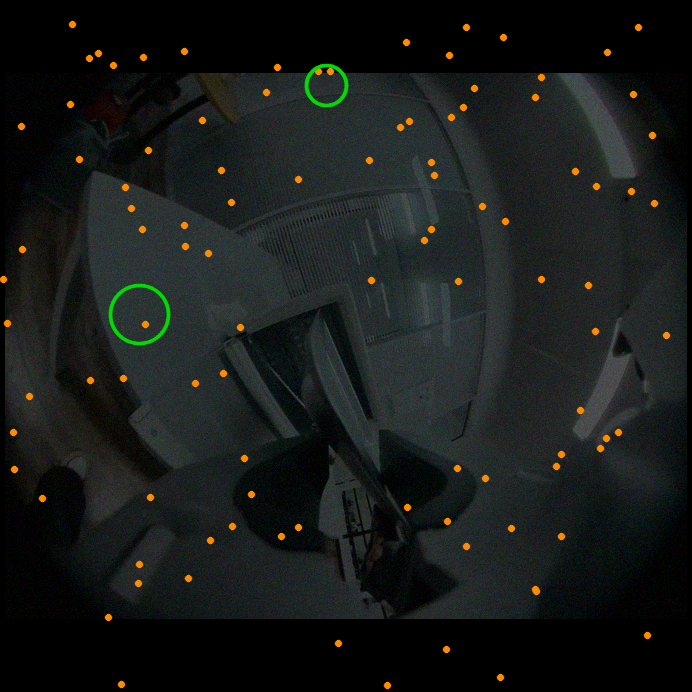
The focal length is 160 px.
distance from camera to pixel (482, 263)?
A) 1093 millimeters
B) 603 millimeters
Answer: A) 1093 millimeters
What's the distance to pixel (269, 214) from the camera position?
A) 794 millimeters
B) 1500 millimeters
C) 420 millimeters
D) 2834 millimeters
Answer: A) 794 millimeters
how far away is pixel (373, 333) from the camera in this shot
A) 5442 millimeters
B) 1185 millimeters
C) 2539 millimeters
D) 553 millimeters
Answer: B) 1185 millimeters
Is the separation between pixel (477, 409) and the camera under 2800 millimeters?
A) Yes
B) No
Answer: A) Yes
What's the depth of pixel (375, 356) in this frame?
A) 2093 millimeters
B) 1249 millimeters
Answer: B) 1249 millimeters
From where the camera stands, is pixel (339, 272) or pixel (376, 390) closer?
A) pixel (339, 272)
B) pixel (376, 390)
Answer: B) pixel (376, 390)
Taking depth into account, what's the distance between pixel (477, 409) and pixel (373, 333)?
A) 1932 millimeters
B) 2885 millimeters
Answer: A) 1932 millimeters
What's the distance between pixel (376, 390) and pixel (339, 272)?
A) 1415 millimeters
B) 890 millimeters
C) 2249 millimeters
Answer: B) 890 millimeters
